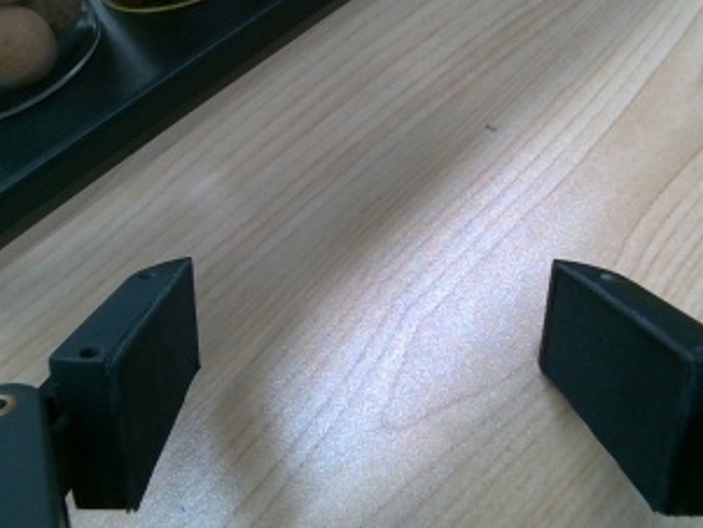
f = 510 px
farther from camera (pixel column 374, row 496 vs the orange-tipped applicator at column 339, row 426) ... no orange-tipped applicator in this image
table pixel ... column 484, row 190
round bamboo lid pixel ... no round bamboo lid visible
